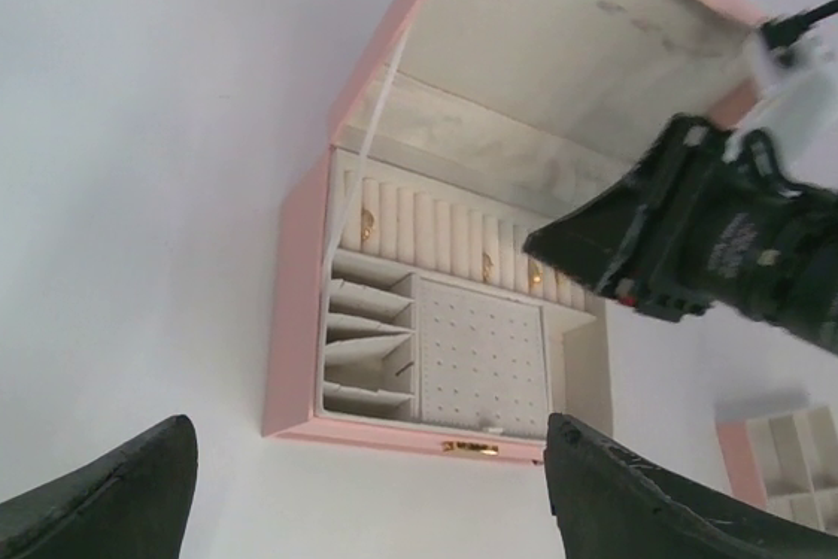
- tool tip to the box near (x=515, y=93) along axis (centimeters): 29
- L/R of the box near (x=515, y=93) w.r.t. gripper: right
